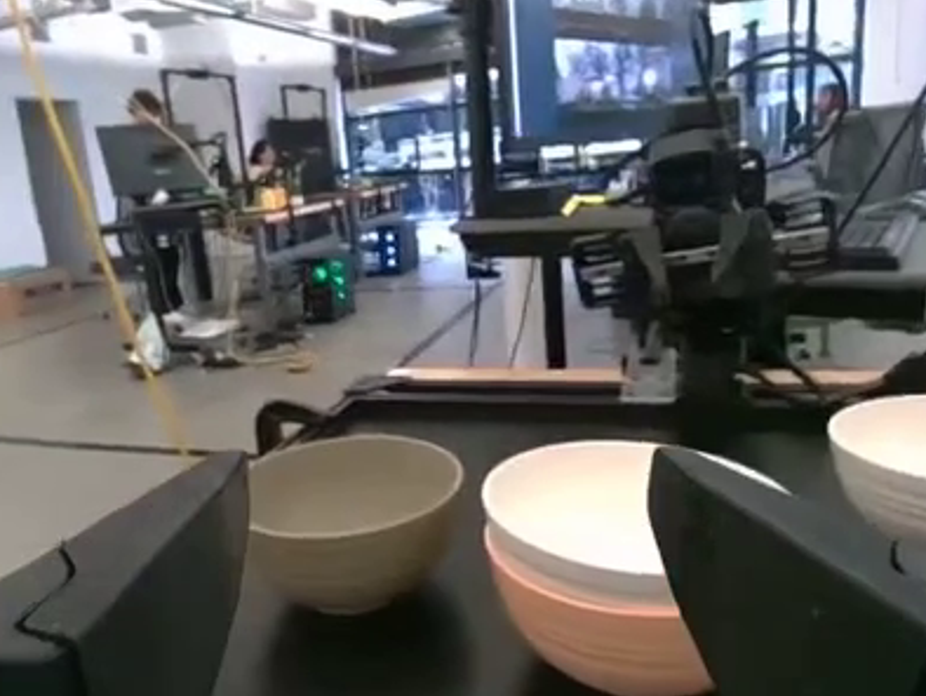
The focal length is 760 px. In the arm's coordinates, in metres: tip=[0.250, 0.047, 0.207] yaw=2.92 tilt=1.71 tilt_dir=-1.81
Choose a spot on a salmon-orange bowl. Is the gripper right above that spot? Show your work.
Salmon-orange bowl: pixel (621, 645)
Where the gripper would land: below the picture
Gap right in the picture ≈ 0.078 m
Gap up in the picture ≈ 0.192 m
Picture right, in the arm's axes = (cos(yaw), sin(yaw)) = (cos(2.92), sin(2.92)) = (-0.976, 0.220)
Picture up, in the arm's axes = (-sin(yaw), cos(yaw)) = (-0.220, -0.976)
Move = gap right × picture right + gap up × picture up = 0.078 × (-0.976, 0.220) + 0.192 × (-0.220, -0.976) = (-0.118, -0.170) m
Goal = tip + move = (0.250, 0.047) + (-0.118, -0.170) = (0.132, -0.123) m
Distance to move = √((-0.118)² + (-0.170)²) = 0.207 m
Lined up (within 0.02 m)? 0.207 ≥ 0.02, so no
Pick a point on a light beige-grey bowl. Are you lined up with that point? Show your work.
Light beige-grey bowl: pixel (356, 492)
Where the gripper would land: below the picture
Gap right in the picture ≈ -0.046 m
Gap up in the picture ≈ 0.403 m
Picture right, in the arm's axes = (cos(yaw), sin(yaw)) = (cos(2.92), sin(2.92)) = (-0.976, 0.220)
Picture up, in the arm's axes = (-sin(yaw), cos(yaw)) = (-0.220, -0.976)
Move = gap right × picture right + gap up × picture up = -0.046 × (-0.976, 0.220) + 0.403 × (-0.220, -0.976) = (-0.044, -0.403) m
Goal = tip + move = (0.250, 0.047) + (-0.044, -0.403) = (0.206, -0.356) m
Distance to move = √((-0.044)² + (-0.403)²) = 0.405 m
Lined up (within 0.02 m)? 0.405 ≥ 0.02, so no
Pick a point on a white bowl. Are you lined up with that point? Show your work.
White bowl: pixel (569, 490)
Where the gripper would land: below the picture
Gap right in the picture ≈ 0.087 m
Gap up in the picture ≈ 0.320 m
Picture right, in the arm's axes = (cos(yaw), sin(yaw)) = (cos(2.92), sin(2.92)) = (-0.976, 0.220)
Picture up, in the arm's axes = (-sin(yaw), cos(yaw)) = (-0.220, -0.976)
Move = gap right × picture right + gap up × picture up = 0.087 × (-0.976, 0.220) + 0.320 × (-0.220, -0.976) = (-0.155, -0.293) m
Goal = tip + move = (0.250, 0.047) + (-0.155, -0.293) = (0.095, -0.246) m
Distance to move = √((-0.155)² + (-0.293)²) = 0.331 m
Lined up (within 0.02 m)? 0.331 ≥ 0.02, so no
